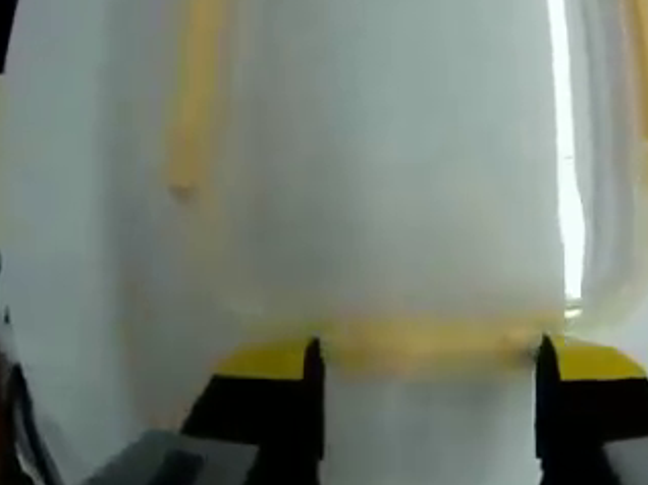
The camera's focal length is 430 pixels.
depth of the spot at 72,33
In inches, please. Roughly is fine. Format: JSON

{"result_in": 6}

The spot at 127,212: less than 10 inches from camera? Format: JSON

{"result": true}

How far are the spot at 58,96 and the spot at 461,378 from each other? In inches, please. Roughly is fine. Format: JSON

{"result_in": 7}

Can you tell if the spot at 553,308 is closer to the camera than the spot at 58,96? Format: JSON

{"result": true}

